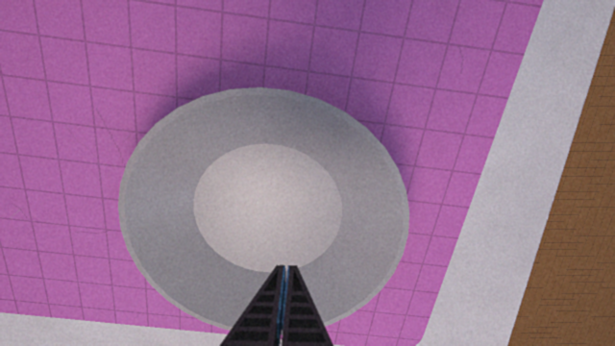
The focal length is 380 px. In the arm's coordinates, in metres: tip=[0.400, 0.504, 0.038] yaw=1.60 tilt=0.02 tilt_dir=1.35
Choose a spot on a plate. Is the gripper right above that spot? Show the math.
Plate: pixel (262, 204)
Spot straight below the gripper: (292, 199)
Offset right in the image ≈ -0.016 m
Offset up in the image ≈ -0.003 m
Image right, in the arm's axes = (cos(yaw), sin(yaw)) = (cos(1.60), sin(1.60)) = (-0.029, 1.000)
Image up, in the arm's axes = (-sin(yaw), cos(yaw)) = (-1.000, -0.029)
Move = offset right × image right + offset up × image up = -0.016 × (-0.029, 1.000) + (-0.003) × (-1.000, -0.029) = (0.003, -0.016) m
Target = tip + move = (0.400, 0.504) + (0.003, -0.016) = (0.403, 0.488) m
Distance to move = √(0.003² + (-0.016)²) = 0.016 m
Lined up (within 0.02 m)? 0.016 < 0.02, so yes
